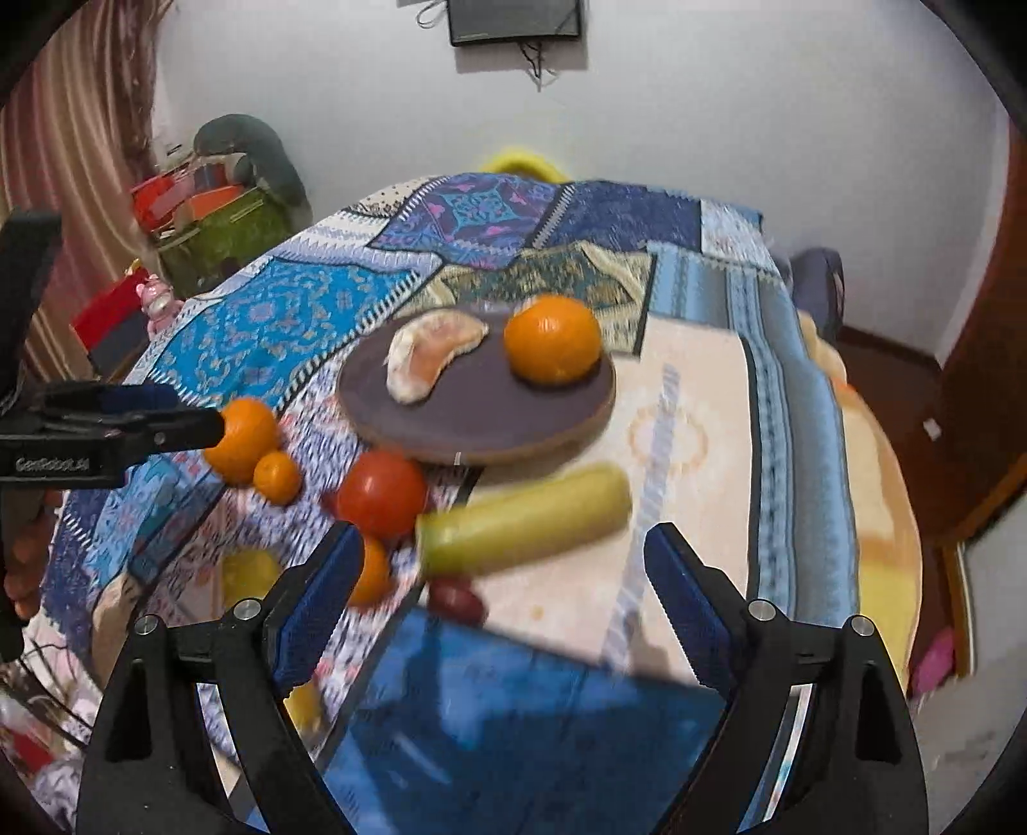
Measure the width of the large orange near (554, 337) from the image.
About 0.064 metres.

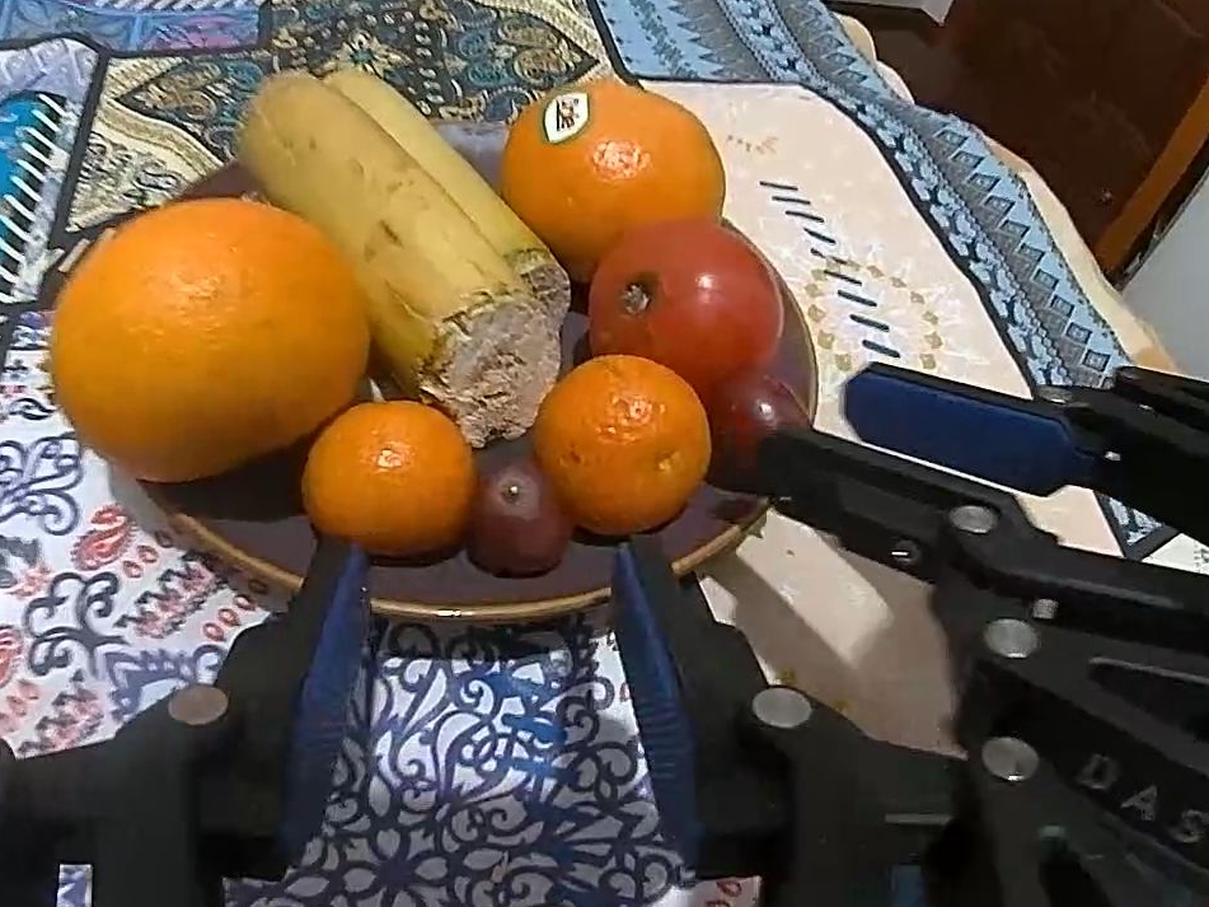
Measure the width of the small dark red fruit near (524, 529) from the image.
About 0.020 metres.

